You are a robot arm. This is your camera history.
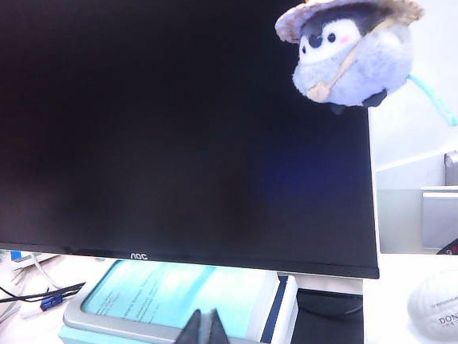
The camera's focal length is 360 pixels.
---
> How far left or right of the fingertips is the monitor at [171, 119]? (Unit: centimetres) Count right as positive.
-5.2
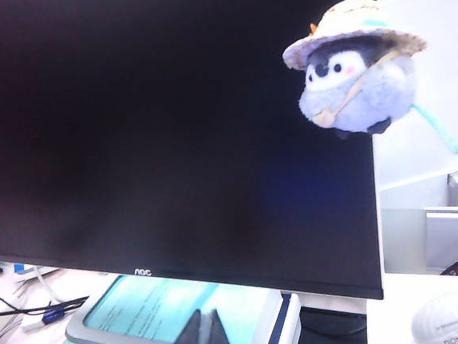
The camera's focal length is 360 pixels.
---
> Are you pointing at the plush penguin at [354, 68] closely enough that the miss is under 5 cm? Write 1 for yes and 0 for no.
0
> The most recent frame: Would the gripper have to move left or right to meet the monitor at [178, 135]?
left
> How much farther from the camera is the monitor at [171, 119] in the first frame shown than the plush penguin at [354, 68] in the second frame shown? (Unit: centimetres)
12.5
